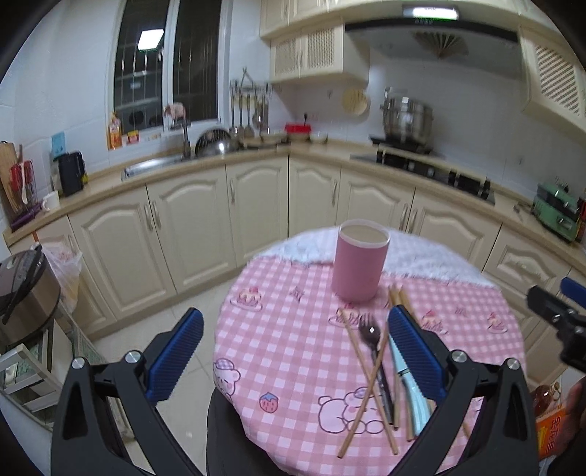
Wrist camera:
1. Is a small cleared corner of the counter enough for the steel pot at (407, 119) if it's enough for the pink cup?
no
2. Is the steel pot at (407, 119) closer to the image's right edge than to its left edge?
yes
